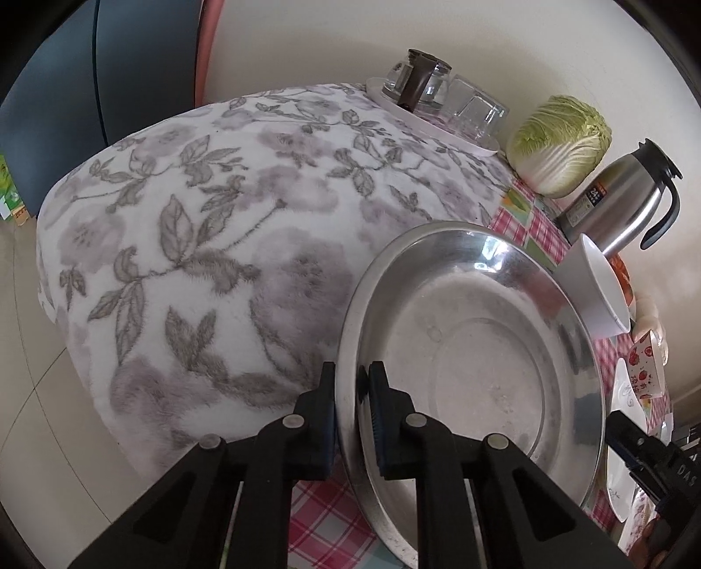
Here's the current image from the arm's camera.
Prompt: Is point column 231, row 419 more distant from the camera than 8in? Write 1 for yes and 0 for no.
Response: 0

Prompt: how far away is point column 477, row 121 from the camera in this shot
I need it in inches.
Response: 12.6in

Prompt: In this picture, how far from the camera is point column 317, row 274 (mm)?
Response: 156mm

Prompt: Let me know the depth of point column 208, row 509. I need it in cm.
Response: 4.3cm

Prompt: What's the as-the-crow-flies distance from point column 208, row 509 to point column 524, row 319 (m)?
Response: 0.231m

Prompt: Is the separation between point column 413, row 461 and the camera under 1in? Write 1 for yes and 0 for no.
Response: 0

